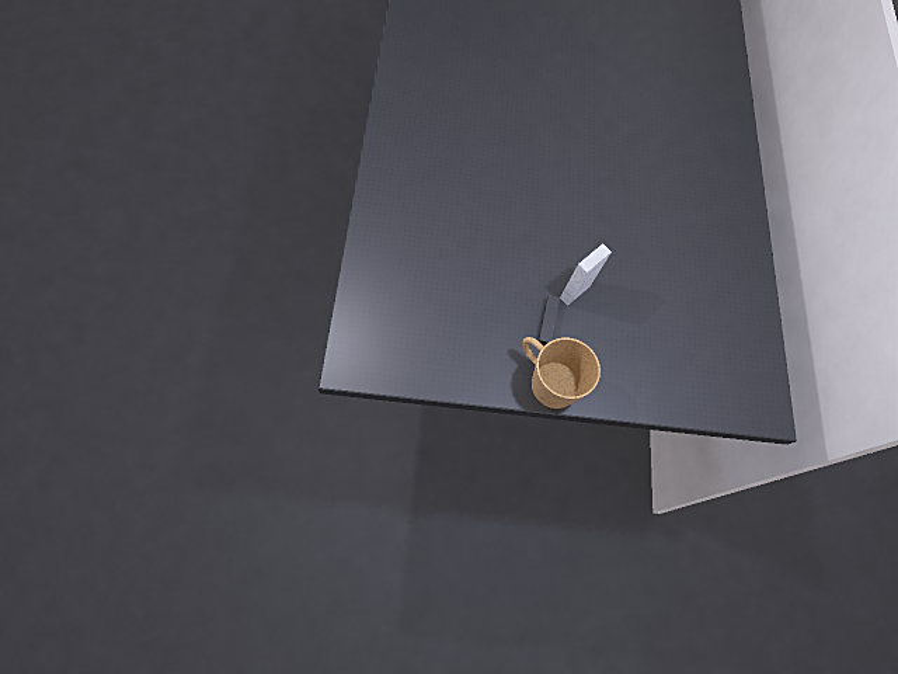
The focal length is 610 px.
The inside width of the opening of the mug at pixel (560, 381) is 9.2 centimeters.
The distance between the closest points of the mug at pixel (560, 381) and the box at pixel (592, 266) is 10.0 centimeters.
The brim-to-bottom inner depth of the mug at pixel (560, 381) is 8.1 centimeters.
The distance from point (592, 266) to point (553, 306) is 11.5 centimeters.
